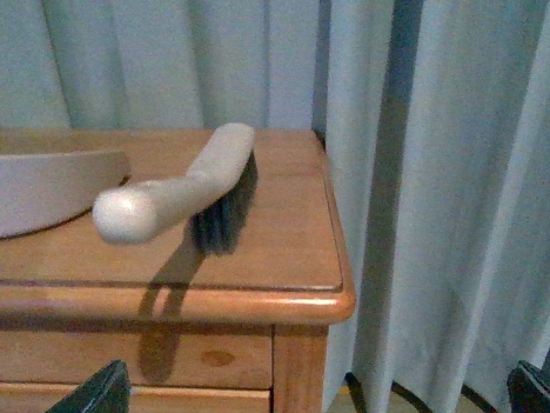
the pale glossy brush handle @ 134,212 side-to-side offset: Left: 6.5 cm
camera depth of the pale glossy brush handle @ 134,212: 18.4 cm
